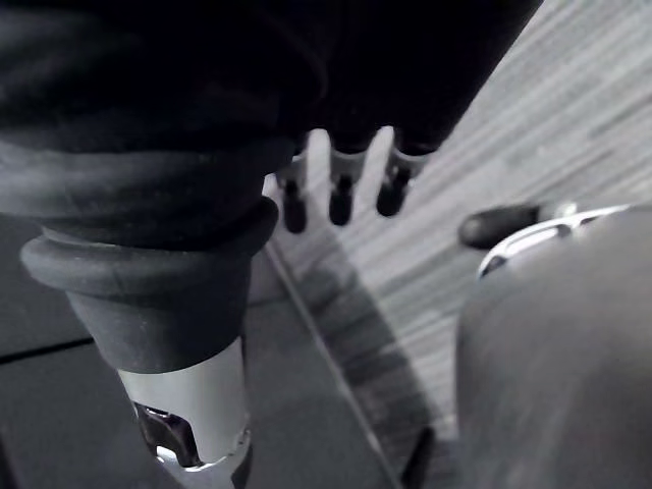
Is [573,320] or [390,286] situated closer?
[573,320]

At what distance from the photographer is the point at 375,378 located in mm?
615

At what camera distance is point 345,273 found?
623 mm

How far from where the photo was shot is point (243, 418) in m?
0.108

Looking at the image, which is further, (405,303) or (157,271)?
(405,303)

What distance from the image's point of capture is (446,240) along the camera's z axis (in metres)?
0.520

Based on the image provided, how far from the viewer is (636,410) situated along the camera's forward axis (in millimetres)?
70

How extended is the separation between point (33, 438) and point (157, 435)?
181 millimetres

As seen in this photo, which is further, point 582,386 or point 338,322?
point 338,322

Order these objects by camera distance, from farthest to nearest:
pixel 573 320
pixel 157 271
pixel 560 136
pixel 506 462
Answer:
pixel 560 136, pixel 573 320, pixel 506 462, pixel 157 271

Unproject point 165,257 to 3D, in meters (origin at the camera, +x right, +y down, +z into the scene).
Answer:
(-0.026, 0.000, 0.052)

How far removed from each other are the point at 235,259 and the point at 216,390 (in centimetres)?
4.9

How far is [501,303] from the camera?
0.153 meters

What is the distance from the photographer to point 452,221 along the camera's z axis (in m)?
0.512

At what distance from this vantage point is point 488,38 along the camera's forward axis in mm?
59

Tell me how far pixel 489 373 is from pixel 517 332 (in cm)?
2.3

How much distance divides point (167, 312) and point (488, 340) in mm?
127

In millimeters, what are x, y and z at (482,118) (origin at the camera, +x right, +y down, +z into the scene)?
(253, -214, 475)

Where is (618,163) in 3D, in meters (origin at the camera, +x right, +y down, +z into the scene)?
(0.402, -0.125, 0.405)

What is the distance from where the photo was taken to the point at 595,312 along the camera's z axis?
10.9cm

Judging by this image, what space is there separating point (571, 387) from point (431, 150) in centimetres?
9.4

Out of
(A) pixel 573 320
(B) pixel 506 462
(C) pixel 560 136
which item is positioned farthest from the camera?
(C) pixel 560 136
